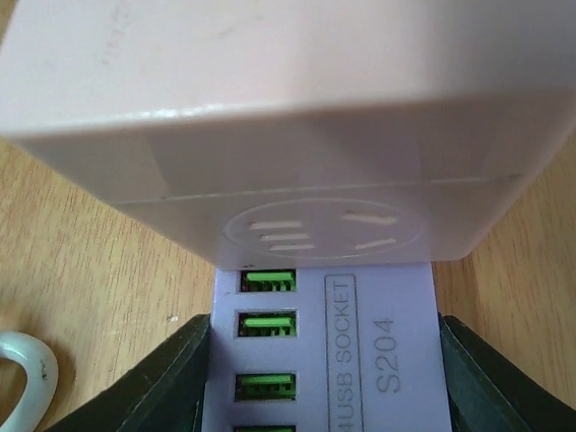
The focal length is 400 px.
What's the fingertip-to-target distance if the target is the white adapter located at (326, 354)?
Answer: 1.6cm.
